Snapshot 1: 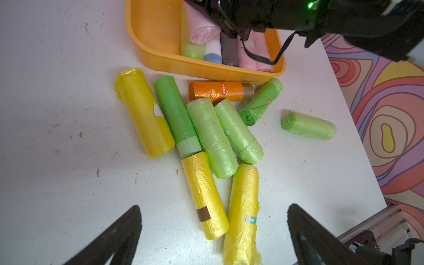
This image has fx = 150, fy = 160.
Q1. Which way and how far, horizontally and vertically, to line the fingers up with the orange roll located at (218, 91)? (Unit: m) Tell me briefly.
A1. Adjust 0.012 m right and 0.017 m up.

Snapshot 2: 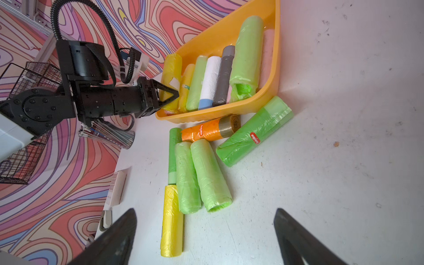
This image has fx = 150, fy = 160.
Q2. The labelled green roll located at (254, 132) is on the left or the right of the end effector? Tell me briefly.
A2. Easy: right.

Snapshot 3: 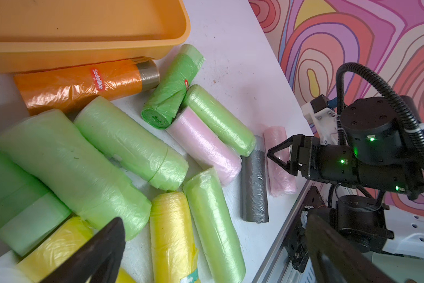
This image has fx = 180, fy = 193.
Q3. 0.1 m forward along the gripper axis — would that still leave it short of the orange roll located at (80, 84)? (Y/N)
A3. Y.

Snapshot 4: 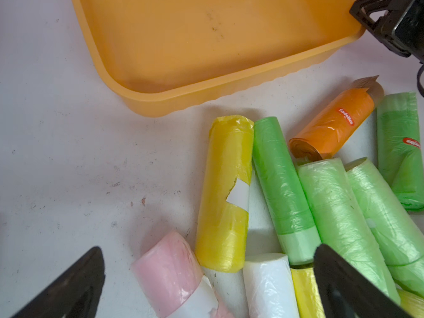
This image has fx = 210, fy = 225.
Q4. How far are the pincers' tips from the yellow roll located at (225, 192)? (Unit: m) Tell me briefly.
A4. 0.112 m, roughly.

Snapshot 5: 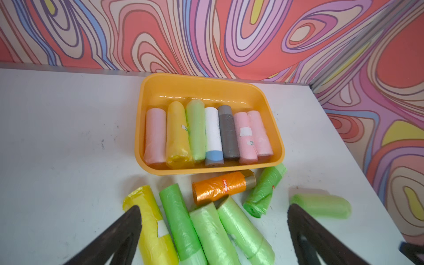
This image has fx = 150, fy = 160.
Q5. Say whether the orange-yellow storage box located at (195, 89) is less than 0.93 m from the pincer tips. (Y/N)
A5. Y.

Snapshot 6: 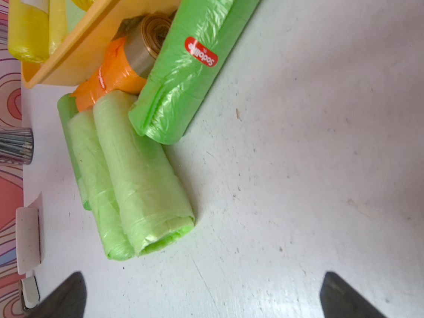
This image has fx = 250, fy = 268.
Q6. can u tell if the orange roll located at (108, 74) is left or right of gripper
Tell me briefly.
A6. The answer is left.

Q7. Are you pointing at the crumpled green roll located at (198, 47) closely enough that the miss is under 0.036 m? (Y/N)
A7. N.

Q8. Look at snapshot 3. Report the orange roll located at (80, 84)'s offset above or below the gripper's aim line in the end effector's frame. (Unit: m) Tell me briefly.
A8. Estimate: 0.034 m up.

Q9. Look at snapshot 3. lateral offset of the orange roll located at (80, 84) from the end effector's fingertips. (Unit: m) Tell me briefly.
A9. Around 0.145 m left.

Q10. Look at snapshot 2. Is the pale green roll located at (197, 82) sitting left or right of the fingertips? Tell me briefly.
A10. Left!

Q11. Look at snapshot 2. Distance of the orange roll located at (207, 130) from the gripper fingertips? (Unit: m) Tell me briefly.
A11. Looks like 0.251 m.

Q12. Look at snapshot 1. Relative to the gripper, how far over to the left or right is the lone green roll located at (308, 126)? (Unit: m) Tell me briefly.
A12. Something like 0.248 m right.

